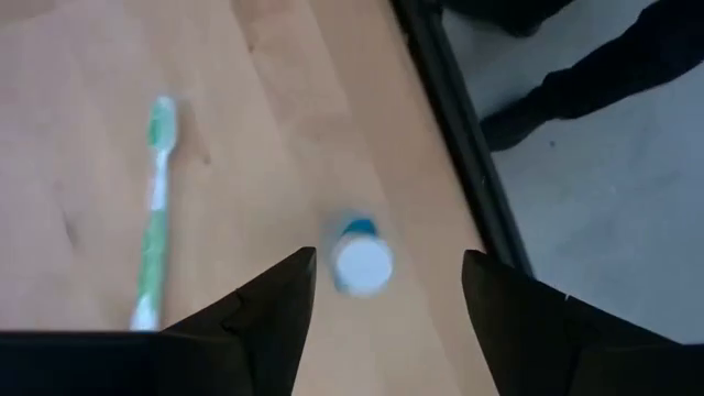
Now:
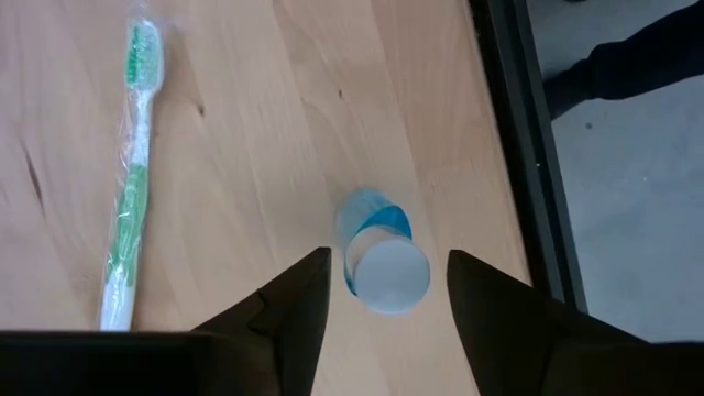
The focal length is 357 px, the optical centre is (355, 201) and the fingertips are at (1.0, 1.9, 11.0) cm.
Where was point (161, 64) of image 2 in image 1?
[174, 129]
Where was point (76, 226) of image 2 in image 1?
[108, 264]
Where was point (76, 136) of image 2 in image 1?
[107, 191]
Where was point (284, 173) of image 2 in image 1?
[277, 204]
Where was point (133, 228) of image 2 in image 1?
[157, 259]
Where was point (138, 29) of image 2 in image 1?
[157, 105]
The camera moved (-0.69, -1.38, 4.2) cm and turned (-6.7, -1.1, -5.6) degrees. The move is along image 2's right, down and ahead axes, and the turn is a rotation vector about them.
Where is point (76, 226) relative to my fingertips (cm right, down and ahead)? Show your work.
Same point in image 1: (108, 264)
Lens distortion: small
With the camera's turn undone = (108, 264) rotated by (6.7, 1.1, 5.6) degrees = (117, 198)
Parallax in x = 117 − 76 = 41 px
Pixels from centre = 117 − 355 = -238 px
Depth = (focal length × move right − pixels from centre × move ahead) / parallax = (357 × (-0.69) − (-238) × 4.2) / 41 = (-246.33 − (-999.6)) / 41 = 753.27 / 41 = 18.4 cm
Right of the camera ≈ -14.6 cm
Down from the camera ≈ 1.3 cm
Offset = (right, down, depth) − fingertips = (-14.6, 1.3, 18.4) − (1.0, 1.9, 11.0) = (-15.6, -0.6, 7.4) cm
Would closing now pinch that exact spot? no
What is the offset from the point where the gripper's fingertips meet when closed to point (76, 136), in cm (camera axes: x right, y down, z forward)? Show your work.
Same point in image 1: (107, 191)
Lens distortion: small
With the camera's turn undone = (107, 191) rotated by (6.7, 1.1, 5.6) degrees = (118, 125)
Parallax in x = 118 − 76 = 42 px
Pixels from centre = 118 − 355 = -237 px
Depth = (focal length × move right − pixels from centre × move ahead) / parallax = (357 × (-0.69) − (-237) × 4.2) / 42 = (-246.33 − (-995.4)) / 42 = 749.07 / 42 = 17.8 cm
Right of the camera ≈ -14.1 cm
Down from the camera ≈ -3.3 cm
Offset = (right, down, depth) − fingertips = (-14.1, -3.3, 17.8) − (1.0, 1.9, 11.0) = (-15.1, -5.2, 6.8) cm
Would closing now pinch that exact spot? no
